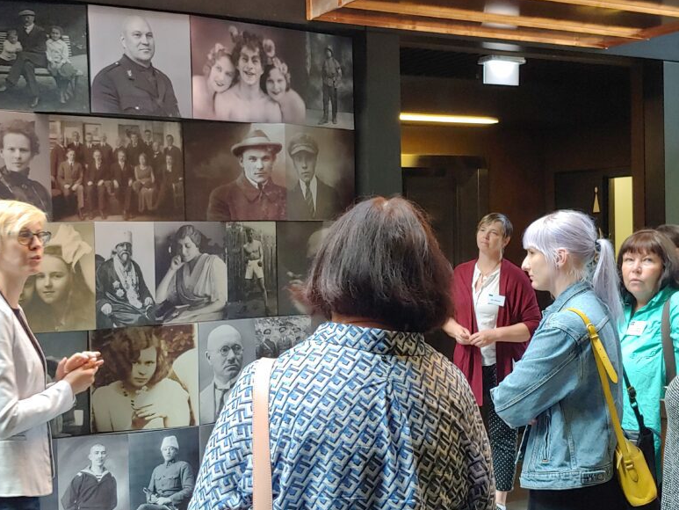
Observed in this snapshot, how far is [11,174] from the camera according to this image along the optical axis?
375 cm

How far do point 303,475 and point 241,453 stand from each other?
12 cm

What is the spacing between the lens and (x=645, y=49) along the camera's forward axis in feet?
19.3

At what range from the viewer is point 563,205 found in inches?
347

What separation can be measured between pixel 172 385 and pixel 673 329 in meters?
2.43

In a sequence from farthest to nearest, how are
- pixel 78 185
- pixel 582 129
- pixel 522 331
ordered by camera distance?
pixel 582 129 → pixel 522 331 → pixel 78 185

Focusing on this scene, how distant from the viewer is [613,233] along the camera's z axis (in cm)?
876

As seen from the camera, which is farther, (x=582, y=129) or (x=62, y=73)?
(x=582, y=129)

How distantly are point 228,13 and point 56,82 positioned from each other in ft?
3.22

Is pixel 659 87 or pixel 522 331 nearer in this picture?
pixel 522 331

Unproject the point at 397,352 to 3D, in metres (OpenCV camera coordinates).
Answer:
(0.11, 0.18, 1.52)

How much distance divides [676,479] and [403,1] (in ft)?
9.40

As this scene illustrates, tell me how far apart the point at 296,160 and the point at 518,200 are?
4.72m

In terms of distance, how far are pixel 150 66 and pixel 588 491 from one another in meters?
2.85

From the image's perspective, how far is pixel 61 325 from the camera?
3.92m

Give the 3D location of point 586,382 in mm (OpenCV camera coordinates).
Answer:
(834, 429, 2720)

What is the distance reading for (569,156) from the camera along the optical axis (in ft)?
28.5

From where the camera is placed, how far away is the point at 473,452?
1615 millimetres

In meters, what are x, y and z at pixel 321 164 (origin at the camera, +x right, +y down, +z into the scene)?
(-0.10, -0.52, 4.67)

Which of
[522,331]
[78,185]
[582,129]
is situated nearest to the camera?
[78,185]

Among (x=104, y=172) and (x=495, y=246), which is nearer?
(x=104, y=172)

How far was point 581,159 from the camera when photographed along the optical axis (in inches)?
336

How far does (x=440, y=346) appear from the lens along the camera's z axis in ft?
24.5
